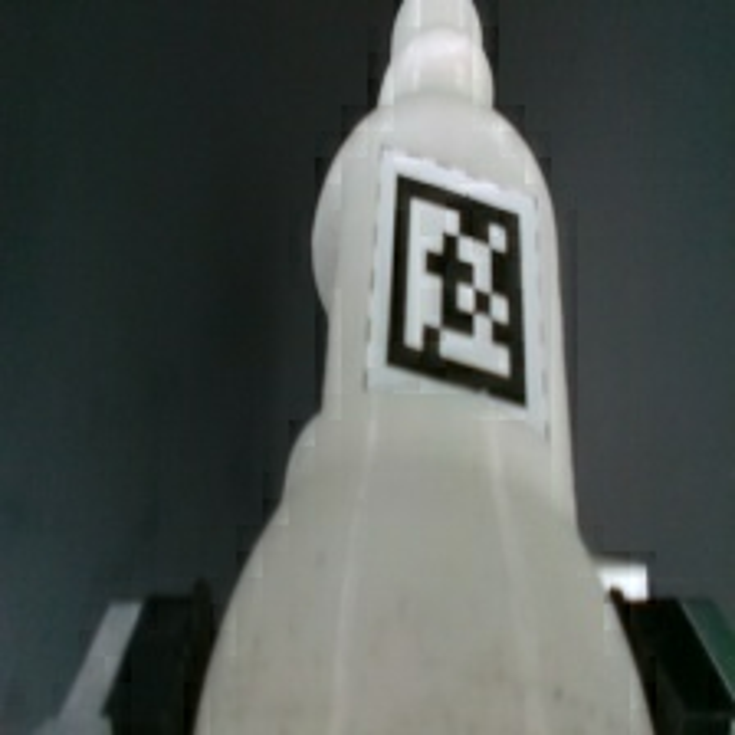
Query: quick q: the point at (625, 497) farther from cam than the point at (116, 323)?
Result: Yes
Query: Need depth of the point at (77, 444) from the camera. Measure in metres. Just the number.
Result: 0.16
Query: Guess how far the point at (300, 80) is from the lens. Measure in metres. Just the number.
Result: 0.18
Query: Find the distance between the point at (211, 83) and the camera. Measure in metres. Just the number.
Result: 0.18
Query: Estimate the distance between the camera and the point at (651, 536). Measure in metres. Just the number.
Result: 0.19
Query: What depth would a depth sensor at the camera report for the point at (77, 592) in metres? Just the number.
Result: 0.16
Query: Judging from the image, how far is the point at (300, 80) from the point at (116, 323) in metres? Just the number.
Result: 0.08
